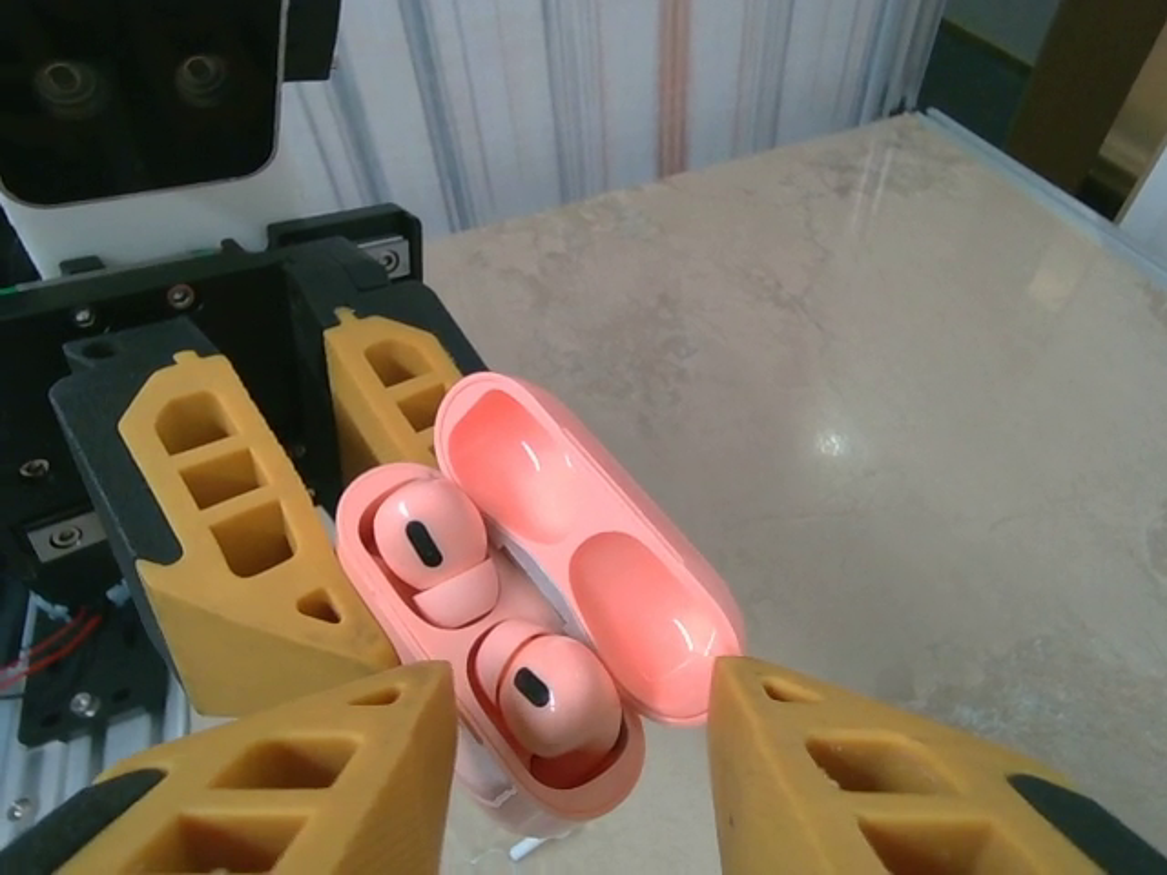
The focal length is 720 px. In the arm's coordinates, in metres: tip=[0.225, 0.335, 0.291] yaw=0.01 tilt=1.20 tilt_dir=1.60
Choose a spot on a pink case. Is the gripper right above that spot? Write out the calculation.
Pink case: at (611, 584)
Where the gripper would land: (593, 706)
Gap right in the picture: about 0.003 m
Gap up in the picture: about 0.017 m
Picture right, in the arm's axes = (cos(yaw), sin(yaw)) = (cos(0.01), sin(0.01)) = (1.000, 0.010)
Picture up, in the arm's axes = (-sin(yaw), cos(yaw)) = (-0.010, 1.000)
Move = gap right * picture right + gap up * picture up = 0.003 * (1.000, 0.010) + 0.017 * (-0.010, 1.000) = (0.003, 0.017) m
Goal = tip + move = (0.225, 0.335) + (0.003, 0.017) = (0.228, 0.352) m
Distance to move = sqrt(0.003^2 + 0.017^2) = 0.017 m
Lined up (within 0.02 m)? 0.017 < 0.02, so yes
